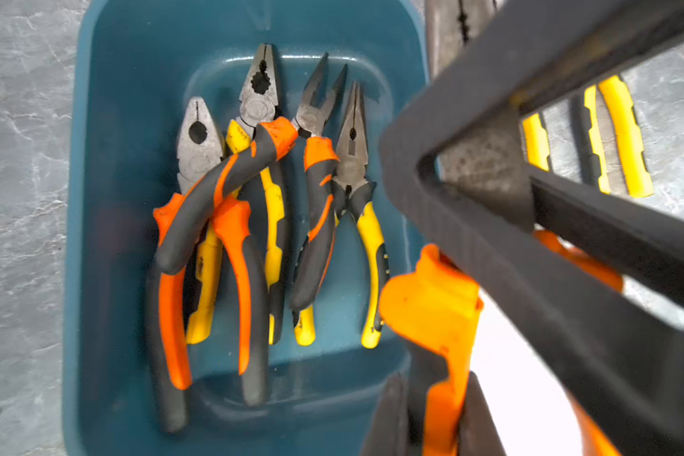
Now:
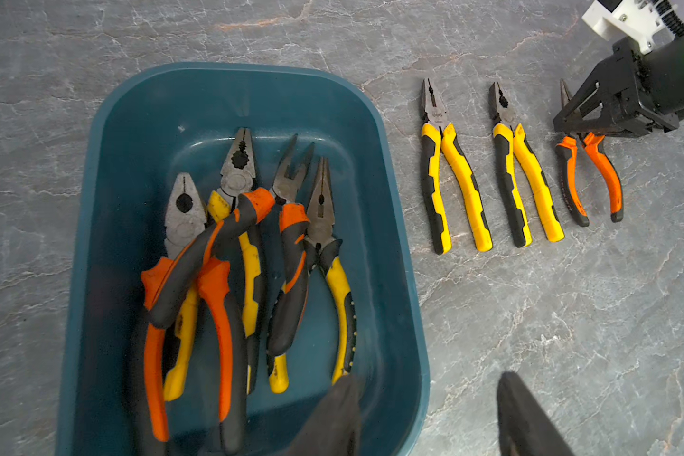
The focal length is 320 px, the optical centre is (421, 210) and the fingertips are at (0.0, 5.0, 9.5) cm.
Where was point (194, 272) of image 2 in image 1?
[204, 212]
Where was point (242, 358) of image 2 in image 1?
[264, 308]
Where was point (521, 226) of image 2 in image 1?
[597, 176]
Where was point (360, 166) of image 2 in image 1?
[398, 93]
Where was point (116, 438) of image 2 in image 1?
[132, 380]
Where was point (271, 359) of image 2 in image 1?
[295, 310]
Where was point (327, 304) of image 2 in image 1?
[358, 255]
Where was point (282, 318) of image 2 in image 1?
[305, 268]
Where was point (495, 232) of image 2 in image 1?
[562, 181]
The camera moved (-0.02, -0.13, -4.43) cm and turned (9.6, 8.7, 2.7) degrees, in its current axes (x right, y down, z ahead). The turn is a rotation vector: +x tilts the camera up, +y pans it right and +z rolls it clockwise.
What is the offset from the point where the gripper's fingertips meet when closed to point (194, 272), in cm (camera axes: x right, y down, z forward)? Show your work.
Match in image 1: (204, 212)
Lens distortion: small
With the camera's turn undone = (204, 212) rotated by (-9.6, -8.7, -2.7) degrees = (121, 283)
Shift in x = 121 - 194 = -73 px
Pixels from centre = 121 - 421 = -300 px
Depth = (focal length * move right - pixels from centre * move ahead) / shift = (320 * (-0.02) - (-300) * (-4.43)) / (-73) = (-6.4 - 1329) / (-73) = -1335.4 / (-73) = 18.3 cm
Right of the camera ~ -13.0 cm
Down from the camera ~ 3.4 cm
Offset = (right, down, depth) - fingertips = (-13.0, 3.4, 18.3) - (0.0, 5.0, 9.5) = (-13.0, -1.6, 8.8) cm
Between the fingers? no
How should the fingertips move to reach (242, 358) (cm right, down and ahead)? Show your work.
Match in image 1: (264, 308)
Lens distortion: small
With the camera's turn undone = (264, 308) rotated by (-9.6, -8.7, -2.7) degrees = (190, 394)
Shift in x = 190 - 242 = -52 px
Pixels from centre = 190 - 421 = -231 px
Depth = (focal length * move right - pixels from centre * move ahead) / shift = (320 * (-0.02) - (-231) * (-4.43)) / (-52) = (-6.4 - 1023.33) / (-52) = -1029.73 / (-52) = 19.8 cm
Right of the camera ~ -11.1 cm
Down from the camera ~ 8.6 cm
Offset = (right, down, depth) - fingertips = (-11.1, 8.6, 19.8) - (0.0, 5.0, 9.5) = (-11.1, 3.6, 10.3) cm
Between the fingers? no
